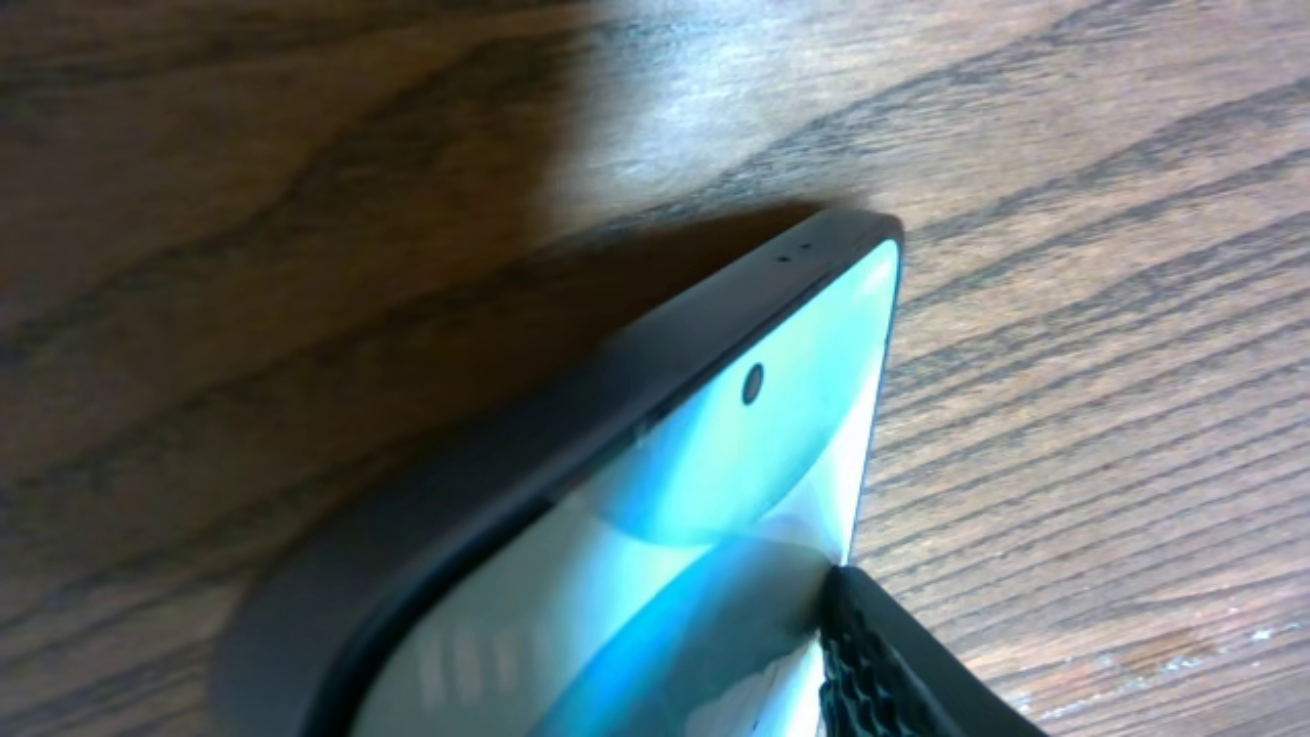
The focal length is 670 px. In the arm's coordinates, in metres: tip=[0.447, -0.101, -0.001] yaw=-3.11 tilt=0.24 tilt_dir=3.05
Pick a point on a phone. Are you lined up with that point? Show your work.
Phone: pixel (643, 633)
Spot straight below the gripper: (650, 605)
Error right in the image ≈ -0.004 m
Error up in the image ≈ 0.017 m (as if seen from straight overhead; perspective puts the point's pixel below the landing spot)
Image right, in the arm's axes = (cos(yaw), sin(yaw)) = (cos(-3.11), sin(-3.11)) = (-1.000, -0.032)
Image up, in the arm's axes = (-sin(yaw), cos(yaw)) = (0.032, -1.000)
Move = error right · image right + error up · image up = -0.004 · (-1.000, -0.032) + 0.017 · (0.032, -1.000) = (0.005, -0.017) m
Target = tip + move = (0.447, -0.101) + (0.005, -0.017) = (0.452, -0.118) m
Distance to move = √(0.005² + (-0.017)²) = 0.018 m
Lined up (within 0.02 m)? 0.018 < 0.02, so yes
